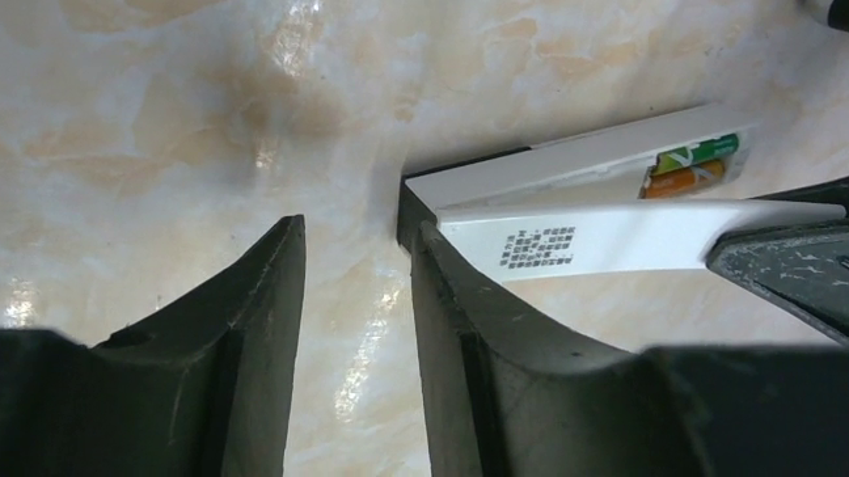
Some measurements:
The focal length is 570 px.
(1) How far is the orange-brown battery displaced sideways from the gripper fingers?
Solution: Taken left-right from the claw, the orange-brown battery is located 0.117 m to the right.
(2) Would the orange-brown battery remain out ahead of the end effector after it moves 0.03 m forward? (yes/no)
Solution: yes
